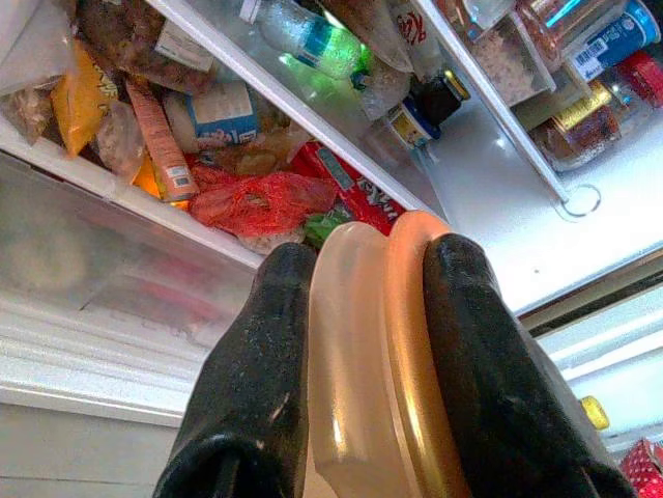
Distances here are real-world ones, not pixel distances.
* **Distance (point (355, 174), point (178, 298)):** 328 millimetres.
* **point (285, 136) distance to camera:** 537 millimetres.
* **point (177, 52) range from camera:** 412 millimetres.
